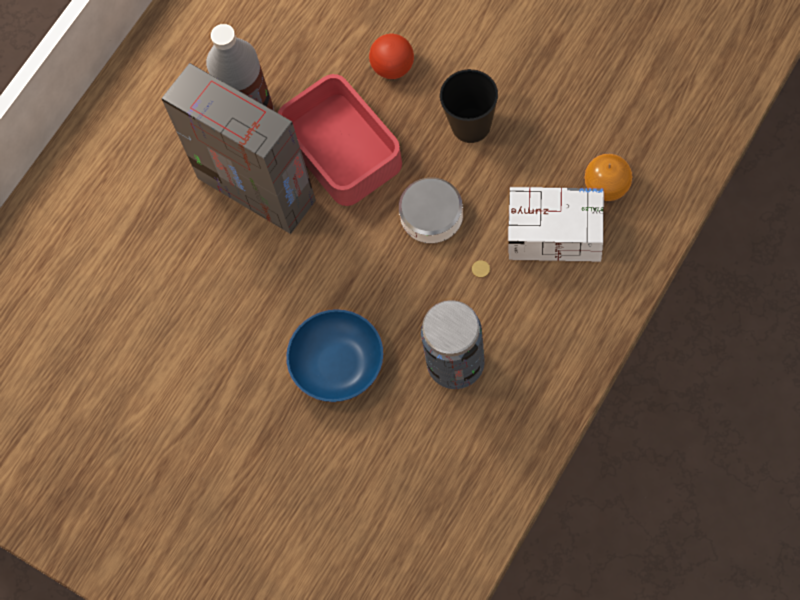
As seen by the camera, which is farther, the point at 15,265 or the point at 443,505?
the point at 15,265

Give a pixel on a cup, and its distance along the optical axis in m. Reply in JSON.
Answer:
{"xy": [469, 104], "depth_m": 2.145}

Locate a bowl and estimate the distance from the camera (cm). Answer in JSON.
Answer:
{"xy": [334, 355], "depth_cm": 203.4}

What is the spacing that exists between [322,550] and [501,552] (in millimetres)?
224

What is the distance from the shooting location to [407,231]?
2082 mm

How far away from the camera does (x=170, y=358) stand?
80.91 inches

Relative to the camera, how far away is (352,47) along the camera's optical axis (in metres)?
2.21

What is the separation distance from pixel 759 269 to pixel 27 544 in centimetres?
140.2

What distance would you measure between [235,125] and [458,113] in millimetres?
371

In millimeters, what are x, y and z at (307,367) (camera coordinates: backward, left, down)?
(-2028, 121, 88)

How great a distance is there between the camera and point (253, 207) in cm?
210.5

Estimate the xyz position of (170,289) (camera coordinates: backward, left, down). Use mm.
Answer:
(-2092, 309, -14)

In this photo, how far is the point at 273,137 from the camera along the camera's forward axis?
6.255 feet

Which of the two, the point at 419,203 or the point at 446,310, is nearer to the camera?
the point at 446,310

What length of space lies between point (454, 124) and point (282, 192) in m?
0.26

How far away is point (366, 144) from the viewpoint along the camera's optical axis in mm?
2146

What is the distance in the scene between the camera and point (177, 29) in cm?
224.3

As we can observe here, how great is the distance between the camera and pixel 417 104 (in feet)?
7.11

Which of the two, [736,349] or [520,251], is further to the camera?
[736,349]
